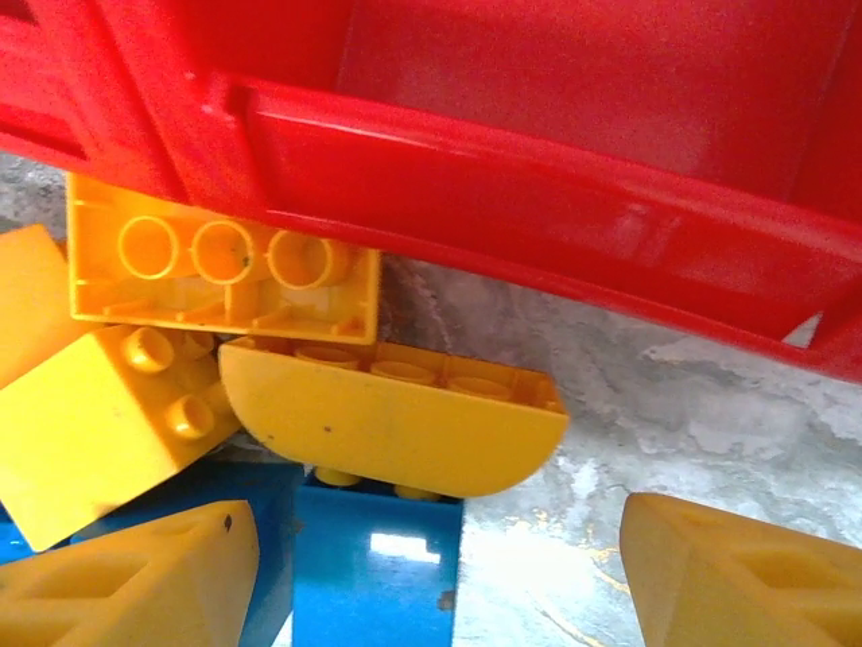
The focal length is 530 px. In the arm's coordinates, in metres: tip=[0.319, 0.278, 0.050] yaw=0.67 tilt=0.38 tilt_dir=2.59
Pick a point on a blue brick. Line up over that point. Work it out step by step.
Blue brick: pixel (377, 566)
Where the gripper would land: (440, 518)
Gap right in the image ≈ -0.012 m
Gap up in the image ≈ -0.010 m
Image right, in the arm's axes = (cos(yaw), sin(yaw)) = (cos(0.67), sin(0.67)) = (0.784, 0.621)
Image up, in the arm's axes = (-sin(yaw), cos(yaw)) = (-0.621, 0.784)
Move = gap right × image right + gap up × image up = -0.012 × (0.784, 0.621) + (-0.010) × (-0.621, 0.784) = (-0.003, -0.015) m
Target = tip + move = (0.319, 0.278) + (-0.003, -0.015) = (0.316, 0.263) m
Length of the move = √((-0.003)² + (-0.015)²) = 0.015 m
Lined up already (within 0.02 m)? 0.015 < 0.02, so yes
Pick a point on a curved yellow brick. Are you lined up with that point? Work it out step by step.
Curved yellow brick: pixel (392, 418)
Where the gripper would land: (440, 518)
Gap right in the image ≈ -0.008 m
Gap up in the image ≈ 0.019 m
Image right, in the arm's axes = (cos(yaw), sin(yaw)) = (cos(0.67), sin(0.67)) = (0.784, 0.621)
Image up, in the arm's axes = (-sin(yaw), cos(yaw)) = (-0.621, 0.784)
Move = gap right × image right + gap up × image up = -0.008 × (0.784, 0.621) + 0.019 × (-0.621, 0.784) = (-0.018, 0.010) m
Target = tip + move = (0.319, 0.278) + (-0.018, 0.010) = (0.301, 0.288) m
Length of the move = √((-0.018)² + 0.010²) = 0.021 m
Lined up (within 0.02 m)? 0.021 ≥ 0.02, so no
